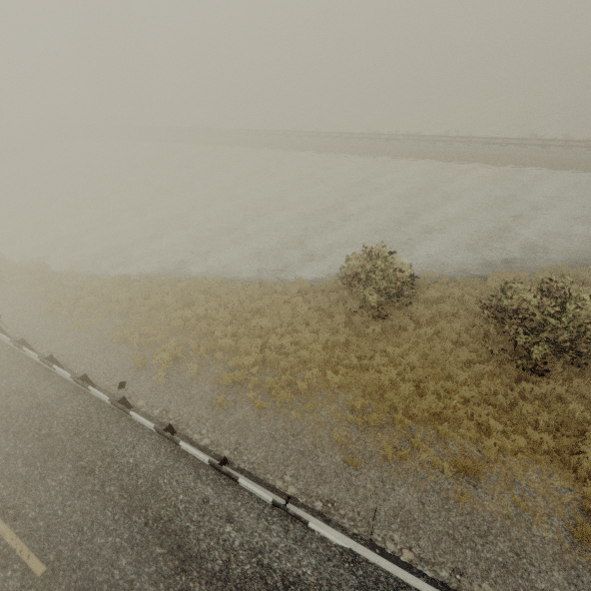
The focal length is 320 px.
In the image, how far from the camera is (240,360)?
11604mm

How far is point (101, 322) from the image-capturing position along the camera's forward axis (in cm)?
1452

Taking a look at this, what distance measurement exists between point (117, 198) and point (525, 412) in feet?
107

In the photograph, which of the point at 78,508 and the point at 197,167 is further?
the point at 197,167

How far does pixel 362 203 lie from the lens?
22627 millimetres

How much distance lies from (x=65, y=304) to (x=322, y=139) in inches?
1118

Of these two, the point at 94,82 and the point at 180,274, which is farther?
the point at 94,82

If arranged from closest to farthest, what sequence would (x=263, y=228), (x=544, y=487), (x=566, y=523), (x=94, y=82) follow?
(x=566, y=523) → (x=544, y=487) → (x=263, y=228) → (x=94, y=82)

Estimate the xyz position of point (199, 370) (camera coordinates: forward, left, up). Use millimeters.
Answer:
(11794, 3517, -2752)

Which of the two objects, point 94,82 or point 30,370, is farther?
point 94,82

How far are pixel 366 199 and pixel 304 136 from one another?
1629cm

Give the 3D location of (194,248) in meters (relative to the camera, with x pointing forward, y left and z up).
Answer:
(20.00, 6.30, 2.97)

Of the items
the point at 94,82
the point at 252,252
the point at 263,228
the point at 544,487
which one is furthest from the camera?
the point at 94,82

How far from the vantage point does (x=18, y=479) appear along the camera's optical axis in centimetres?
912

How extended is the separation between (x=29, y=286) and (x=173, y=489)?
50.9 feet

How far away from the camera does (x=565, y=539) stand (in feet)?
23.0

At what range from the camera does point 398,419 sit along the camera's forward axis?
9237 millimetres

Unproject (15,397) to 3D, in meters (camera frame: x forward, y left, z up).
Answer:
(11.43, 9.81, -3.58)

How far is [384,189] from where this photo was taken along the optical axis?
24182 millimetres
